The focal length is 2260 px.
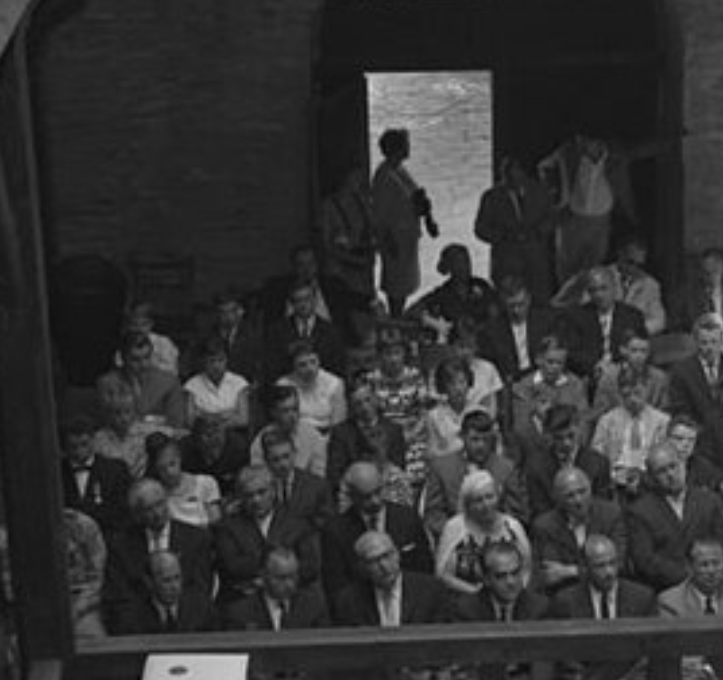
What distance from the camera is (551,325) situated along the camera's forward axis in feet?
41.1

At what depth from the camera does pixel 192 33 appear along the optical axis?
14.7 meters

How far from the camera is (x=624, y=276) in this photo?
13.1m

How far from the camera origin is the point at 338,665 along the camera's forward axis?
28.4 feet

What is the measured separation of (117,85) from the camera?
48.7 feet

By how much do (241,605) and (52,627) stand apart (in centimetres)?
92

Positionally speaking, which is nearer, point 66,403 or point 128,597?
point 128,597

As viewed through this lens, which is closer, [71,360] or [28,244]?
[28,244]

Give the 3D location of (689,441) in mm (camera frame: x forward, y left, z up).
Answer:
(10288, -1501, -465)

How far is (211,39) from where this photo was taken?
14.7m

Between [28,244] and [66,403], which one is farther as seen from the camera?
[66,403]

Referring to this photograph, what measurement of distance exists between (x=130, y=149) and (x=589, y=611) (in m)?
6.72

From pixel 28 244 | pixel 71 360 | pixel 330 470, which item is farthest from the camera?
pixel 71 360

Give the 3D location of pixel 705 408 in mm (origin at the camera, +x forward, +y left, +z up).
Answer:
(11465, -1756, -353)

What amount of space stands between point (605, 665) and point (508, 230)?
5.56 metres

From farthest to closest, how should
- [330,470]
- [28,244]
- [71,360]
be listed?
1. [71,360]
2. [330,470]
3. [28,244]

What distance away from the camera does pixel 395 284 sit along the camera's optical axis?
14.2m

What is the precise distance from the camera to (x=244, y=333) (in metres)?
12.6

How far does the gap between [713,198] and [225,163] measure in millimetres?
3236

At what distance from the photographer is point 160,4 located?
14699 millimetres

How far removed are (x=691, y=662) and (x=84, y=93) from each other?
22.7ft

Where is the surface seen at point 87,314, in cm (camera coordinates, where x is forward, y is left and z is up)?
(1391, 166, 16)

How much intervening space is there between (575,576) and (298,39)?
6.30 meters
